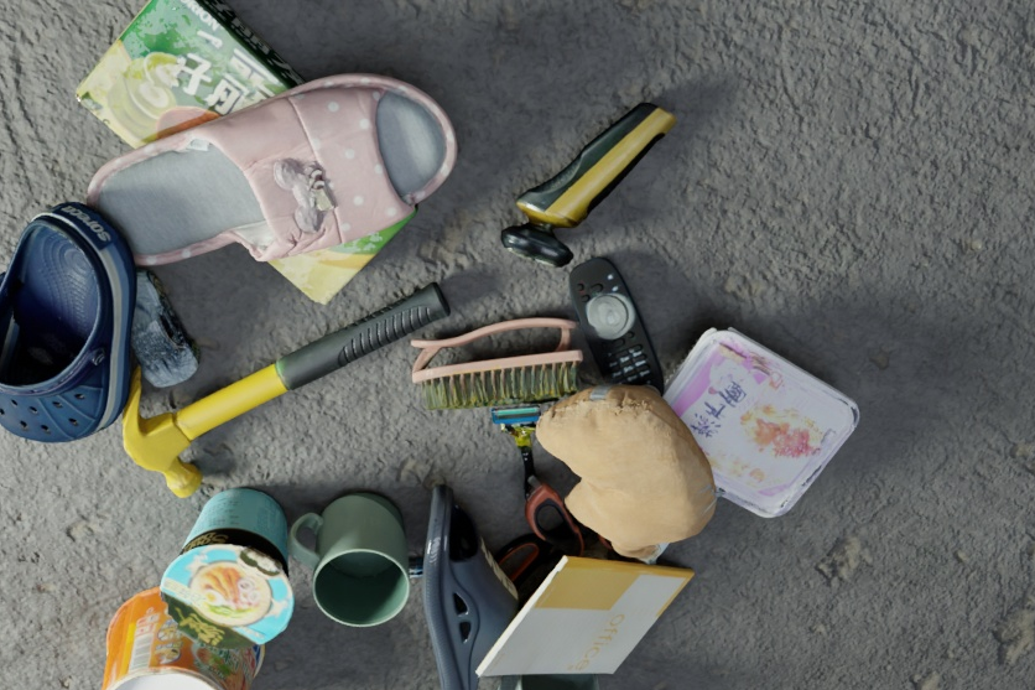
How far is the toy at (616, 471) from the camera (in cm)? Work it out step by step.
Edges: (583, 389), (656, 550)
Actual size ≈ 15.2 cm
Size in the image = √((656 − 583)² + (550 − 389)²) = 177 px
Focal length ≈ 1140 px
Distance from the camera = focal length × actual size ÷ size in the image = 1140 × 15.2 ÷ 177 = 97.9 cm
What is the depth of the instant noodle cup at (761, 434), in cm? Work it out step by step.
Edges: (674, 373), (821, 471)
Actual size ≈ 15.9 cm
Size in the image = √((821 − 674)² + (471 − 373)²) = 177 px
Distance from the camera = focal length × actual size ÷ size in the image = 1140 × 15.9 ÷ 177 = 102.4 cm
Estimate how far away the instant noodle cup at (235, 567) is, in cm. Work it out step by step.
Edges: (229, 488), (229, 648)
Actual size ≈ 14.1 cm
Size in the image = 648 − 488 = 160 px
Distance from the camera = focal length × actual size ÷ size in the image = 1140 × 14.1 ÷ 160 = 100.5 cm
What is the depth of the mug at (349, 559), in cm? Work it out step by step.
Edges: (352, 492), (352, 627)
Actual size ≈ 12.0 cm
Size in the image = 627 − 492 = 135 px
Distance from the camera = focal length × actual size ÷ size in the image = 1140 × 12.0 ÷ 135 = 101.3 cm
